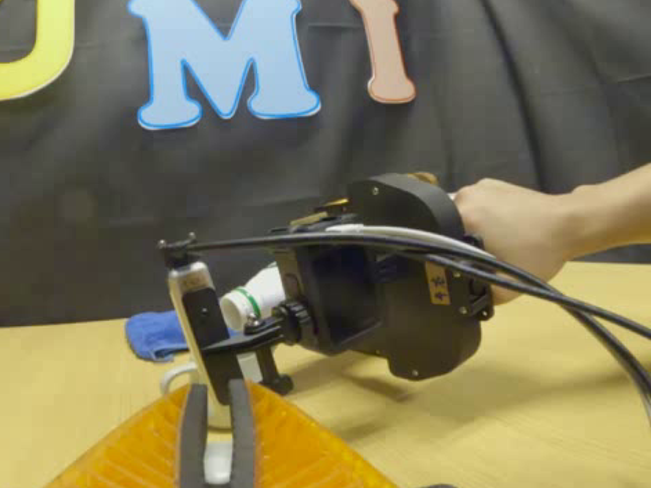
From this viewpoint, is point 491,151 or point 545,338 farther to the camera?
point 491,151

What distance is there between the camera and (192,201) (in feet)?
2.561

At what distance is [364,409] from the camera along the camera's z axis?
1.190ft

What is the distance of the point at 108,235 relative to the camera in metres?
0.728

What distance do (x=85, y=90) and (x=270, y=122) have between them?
35.9 cm

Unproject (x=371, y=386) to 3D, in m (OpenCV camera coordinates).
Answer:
(0.050, 0.155, 0.410)

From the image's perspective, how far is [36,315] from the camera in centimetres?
69.5

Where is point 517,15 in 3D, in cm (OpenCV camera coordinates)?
(54.4, -62.6, 93.8)

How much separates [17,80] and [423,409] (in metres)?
0.846

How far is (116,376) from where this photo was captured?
1.532 ft

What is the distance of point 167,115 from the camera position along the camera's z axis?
74.0 centimetres

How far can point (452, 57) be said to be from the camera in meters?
0.992

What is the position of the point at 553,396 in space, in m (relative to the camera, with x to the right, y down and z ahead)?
(0.202, 0.149, 0.322)

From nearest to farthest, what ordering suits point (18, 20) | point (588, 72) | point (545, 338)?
point (545, 338), point (18, 20), point (588, 72)

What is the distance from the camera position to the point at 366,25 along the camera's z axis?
909 mm

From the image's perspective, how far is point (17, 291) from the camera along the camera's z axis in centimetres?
67.2

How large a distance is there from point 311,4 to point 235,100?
33.4cm

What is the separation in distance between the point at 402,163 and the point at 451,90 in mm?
259

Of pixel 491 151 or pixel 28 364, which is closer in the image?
pixel 28 364

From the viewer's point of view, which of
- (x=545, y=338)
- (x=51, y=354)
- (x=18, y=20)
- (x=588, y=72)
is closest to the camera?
(x=545, y=338)

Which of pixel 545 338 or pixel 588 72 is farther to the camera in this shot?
pixel 588 72

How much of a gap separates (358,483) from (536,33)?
1.178m

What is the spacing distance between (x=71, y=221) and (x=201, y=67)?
1.346ft
